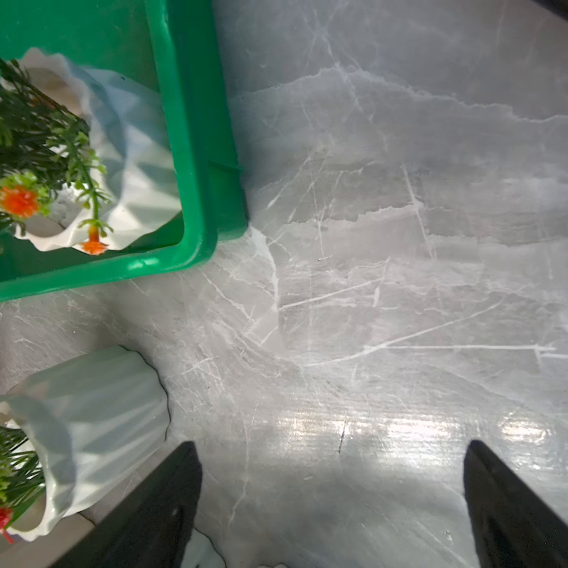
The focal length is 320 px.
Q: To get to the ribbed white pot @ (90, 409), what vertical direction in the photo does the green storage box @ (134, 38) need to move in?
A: Down.
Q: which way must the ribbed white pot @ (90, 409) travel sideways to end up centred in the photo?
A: Right.
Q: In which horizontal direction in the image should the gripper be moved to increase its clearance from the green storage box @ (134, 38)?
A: Right.
